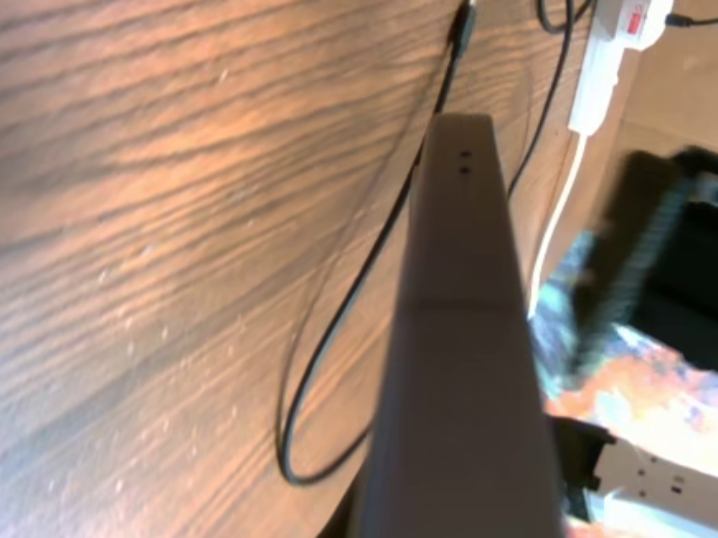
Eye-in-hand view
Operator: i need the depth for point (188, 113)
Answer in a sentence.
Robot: That's 16.6cm.
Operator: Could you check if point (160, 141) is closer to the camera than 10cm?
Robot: No
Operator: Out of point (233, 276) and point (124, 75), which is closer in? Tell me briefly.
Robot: Point (124, 75), I think.
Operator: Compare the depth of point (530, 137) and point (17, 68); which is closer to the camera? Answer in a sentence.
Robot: It looks like point (17, 68) is nearer.
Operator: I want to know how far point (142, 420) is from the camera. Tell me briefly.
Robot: Roughly 20.3cm.
